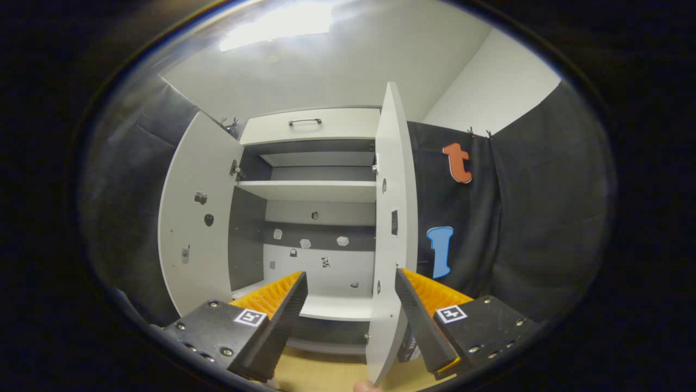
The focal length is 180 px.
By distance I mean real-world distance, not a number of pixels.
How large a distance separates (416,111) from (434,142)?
160.0 cm

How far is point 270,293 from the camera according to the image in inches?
3.85

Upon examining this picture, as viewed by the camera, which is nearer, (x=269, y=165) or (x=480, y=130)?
(x=269, y=165)

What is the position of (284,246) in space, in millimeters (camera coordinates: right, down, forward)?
(-301, 248, 751)

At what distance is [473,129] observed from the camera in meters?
1.17

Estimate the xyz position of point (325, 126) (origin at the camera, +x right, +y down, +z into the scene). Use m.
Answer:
(-0.080, -0.291, 0.553)

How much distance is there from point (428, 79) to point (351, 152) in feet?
6.17

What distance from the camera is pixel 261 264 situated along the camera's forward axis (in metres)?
0.70

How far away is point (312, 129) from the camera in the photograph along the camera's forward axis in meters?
0.55

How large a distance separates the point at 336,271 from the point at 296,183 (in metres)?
0.51

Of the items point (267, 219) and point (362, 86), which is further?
point (362, 86)

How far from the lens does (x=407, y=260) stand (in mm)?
204

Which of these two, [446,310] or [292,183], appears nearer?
[446,310]

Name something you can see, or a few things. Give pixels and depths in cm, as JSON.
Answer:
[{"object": "cabinet", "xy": [321, 190], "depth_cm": 59.9}]

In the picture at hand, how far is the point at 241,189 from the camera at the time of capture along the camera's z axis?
56.0 cm

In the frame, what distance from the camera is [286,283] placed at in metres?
0.12

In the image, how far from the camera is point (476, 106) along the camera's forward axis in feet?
3.59

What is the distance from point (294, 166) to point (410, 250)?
28.86 inches
